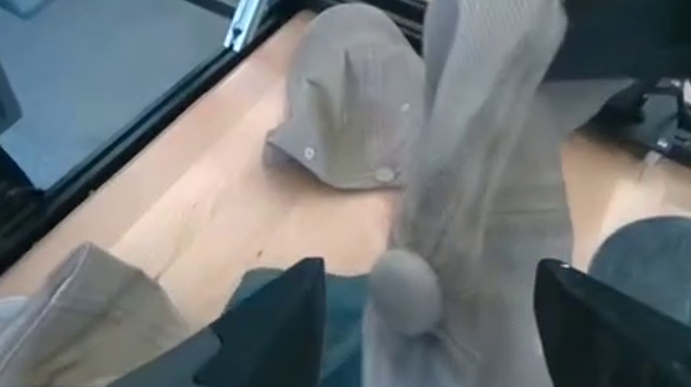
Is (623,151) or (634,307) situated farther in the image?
(623,151)

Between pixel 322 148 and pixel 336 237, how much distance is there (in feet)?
0.245

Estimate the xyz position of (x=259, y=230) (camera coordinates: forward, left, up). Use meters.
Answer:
(0.433, 0.067, -0.029)

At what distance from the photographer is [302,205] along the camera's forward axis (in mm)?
452

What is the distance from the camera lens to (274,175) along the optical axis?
47.1cm

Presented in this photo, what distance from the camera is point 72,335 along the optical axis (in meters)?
0.338

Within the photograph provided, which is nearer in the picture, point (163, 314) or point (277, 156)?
point (163, 314)

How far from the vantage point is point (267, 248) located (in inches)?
16.68

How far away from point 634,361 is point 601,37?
0.294 ft

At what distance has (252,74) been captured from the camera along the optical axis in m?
0.554

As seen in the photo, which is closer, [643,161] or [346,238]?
[346,238]

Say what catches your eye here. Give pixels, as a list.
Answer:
- cap [483,156]

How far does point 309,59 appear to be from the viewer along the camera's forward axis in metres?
0.490

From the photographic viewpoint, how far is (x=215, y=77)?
549 millimetres

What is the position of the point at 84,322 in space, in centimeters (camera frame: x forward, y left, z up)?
(34.0, 16.0, -7.9)

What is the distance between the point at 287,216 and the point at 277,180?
40 mm

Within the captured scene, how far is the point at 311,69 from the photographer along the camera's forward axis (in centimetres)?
47.7

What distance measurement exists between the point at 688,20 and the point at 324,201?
1.112 feet
